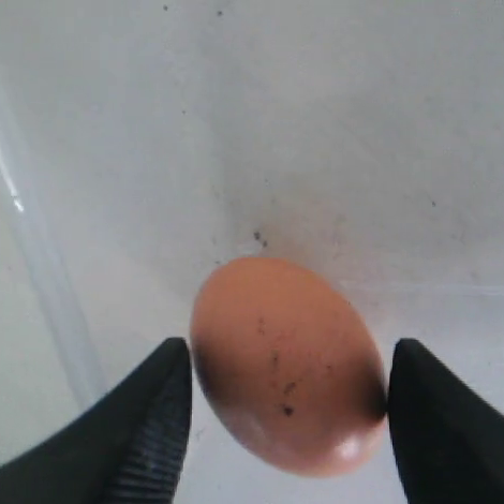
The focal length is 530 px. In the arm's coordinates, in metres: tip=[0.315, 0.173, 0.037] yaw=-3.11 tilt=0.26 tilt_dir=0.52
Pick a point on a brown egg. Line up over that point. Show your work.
Brown egg: at (285, 364)
Spot straight below the gripper: (293, 375)
Error right in the picture ~ -0.001 m
Error up in the picture ~ 0.007 m
Picture right, in the arm's axes = (cos(yaw), sin(yaw)) = (cos(-3.11), sin(-3.11)) = (-1.000, -0.032)
Picture up, in the arm's axes = (-sin(yaw), cos(yaw)) = (0.032, -1.000)
Move = error right * picture right + error up * picture up = -0.001 * (-1.000, -0.032) + 0.007 * (0.032, -1.000) = (0.001, -0.007) m
New position = tip + move = (0.315, 0.173) + (0.001, -0.007) = (0.316, 0.166) m
Length of the move = sqrt(0.001**2 + (-0.007)**2) = 0.007 m
Lined up already (within 0.02 m)? 0.007 < 0.02, so yes
